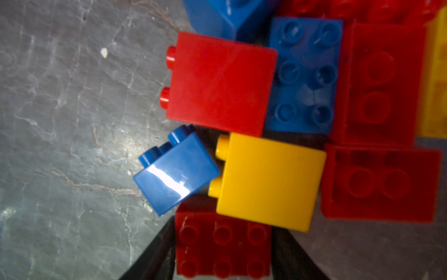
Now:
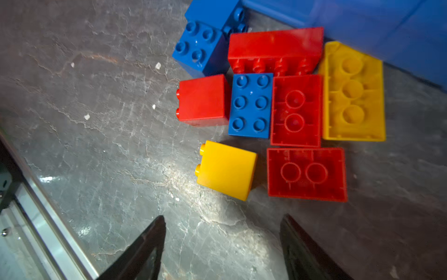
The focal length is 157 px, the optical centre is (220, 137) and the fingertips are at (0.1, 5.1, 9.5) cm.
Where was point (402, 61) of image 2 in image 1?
out of view
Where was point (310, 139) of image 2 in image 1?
[398, 135]
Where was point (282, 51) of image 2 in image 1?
out of view
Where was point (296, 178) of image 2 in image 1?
[367, 191]
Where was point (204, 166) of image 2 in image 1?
[230, 181]
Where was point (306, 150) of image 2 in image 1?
[389, 151]
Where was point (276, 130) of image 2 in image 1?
[348, 120]
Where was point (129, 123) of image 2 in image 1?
[51, 80]
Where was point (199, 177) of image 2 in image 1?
[221, 201]
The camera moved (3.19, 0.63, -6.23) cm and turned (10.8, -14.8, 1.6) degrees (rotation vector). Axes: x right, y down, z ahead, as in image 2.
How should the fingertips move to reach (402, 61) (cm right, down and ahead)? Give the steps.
Same point in image 1: out of view, so can't triangulate
Estimated depth ≈ 9.4 cm
Right of the camera ≈ 11.0 cm
Down from the camera ≈ -4.3 cm
Offset = (right, down, depth) - fingertips = (11.0, -4.3, 9.4) - (0.1, 5.1, 9.5) = (10.9, -9.4, -0.1) cm
Between the fingers? no
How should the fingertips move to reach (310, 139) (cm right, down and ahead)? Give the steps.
Same point in image 1: (398, 135)
Lens distortion: small
Corrected for the turn = (398, 135) rotated by (-10.8, 14.8, -1.6) degrees = (538, 163)
Disparity in x = 538 - 310 = 228 px
Pixels from centre = 538 - 220 = 318 px
Depth = (focal length * move right - pixels from centre * move ahead) / disparity = (157 * 3.19 - 318 * (-6.23)) / 228 = (500.83 - (-1981.14)) / 228 = 2481.97 / 228 = 10.9 cm
Right of the camera = (x - centre x) * depth / focal length = (310 - 220) * 10.9 / 157 = 6.2 cm
Down from the camera = (y - centre y) * depth / focal length = (139 - 137) * 10.9 / 157 = 0.1 cm
Offset = (right, down, depth) - fingertips = (6.2, 0.1, 10.9) - (0.1, 5.1, 9.5) = (6.1, -5.0, 1.4) cm
Between the fingers? no
